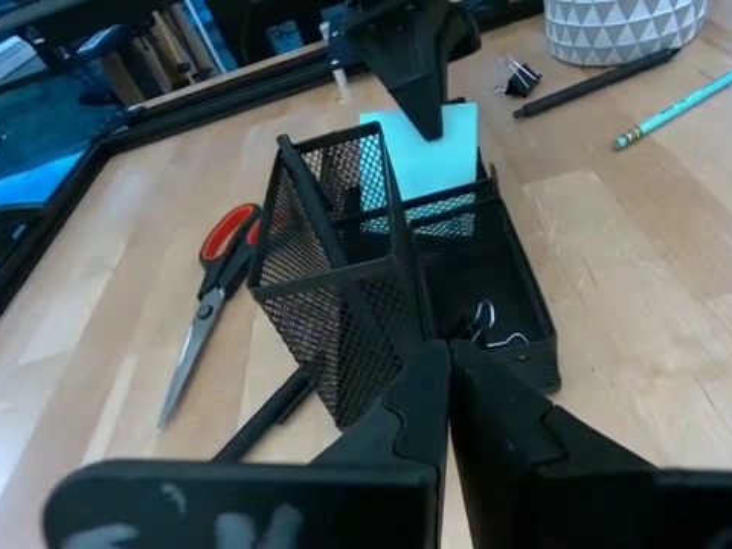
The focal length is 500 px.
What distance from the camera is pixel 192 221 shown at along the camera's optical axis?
1.422ft

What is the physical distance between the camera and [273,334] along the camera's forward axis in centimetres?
30.0

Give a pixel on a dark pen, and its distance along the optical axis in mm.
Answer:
(598, 83), 382 mm

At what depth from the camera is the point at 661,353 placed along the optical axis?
21.0 centimetres

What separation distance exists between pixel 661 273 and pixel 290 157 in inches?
7.50

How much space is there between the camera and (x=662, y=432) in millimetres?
187

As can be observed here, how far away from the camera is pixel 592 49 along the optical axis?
400 millimetres

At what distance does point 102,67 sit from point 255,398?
2435 millimetres

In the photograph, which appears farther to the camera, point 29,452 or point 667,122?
point 667,122

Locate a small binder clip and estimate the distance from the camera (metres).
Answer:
(517, 73), 0.413 metres

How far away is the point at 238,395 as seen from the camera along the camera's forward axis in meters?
0.27

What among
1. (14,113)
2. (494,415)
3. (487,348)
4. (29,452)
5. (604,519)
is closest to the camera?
(604,519)

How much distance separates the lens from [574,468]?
0.177ft

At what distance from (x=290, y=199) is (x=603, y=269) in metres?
0.17

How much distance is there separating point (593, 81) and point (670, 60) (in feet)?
0.22

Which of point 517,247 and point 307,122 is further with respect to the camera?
point 307,122

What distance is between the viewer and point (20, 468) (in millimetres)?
283

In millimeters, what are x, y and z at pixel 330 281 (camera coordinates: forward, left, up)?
(168, 12, -2)

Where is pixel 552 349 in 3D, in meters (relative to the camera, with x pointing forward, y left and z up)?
(0.200, -0.077, -0.031)
